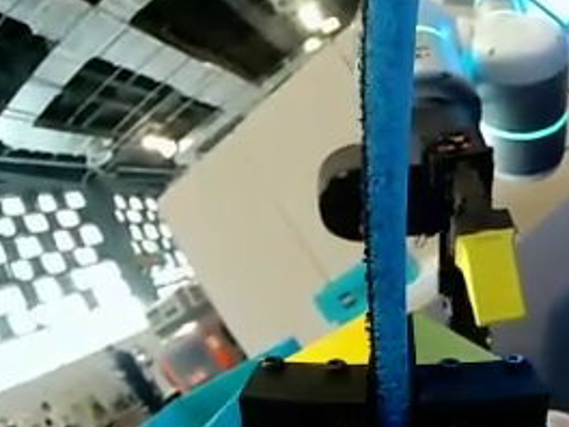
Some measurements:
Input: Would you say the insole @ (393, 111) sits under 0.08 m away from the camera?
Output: Yes
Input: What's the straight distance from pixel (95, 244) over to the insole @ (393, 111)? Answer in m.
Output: 8.09 m
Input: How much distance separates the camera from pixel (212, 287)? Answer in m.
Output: I'd say 2.77 m.
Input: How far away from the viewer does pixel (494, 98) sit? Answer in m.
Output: Roughly 0.37 m from the viewpoint.
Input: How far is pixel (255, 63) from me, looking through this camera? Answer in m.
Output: Somewhere near 7.33 m.
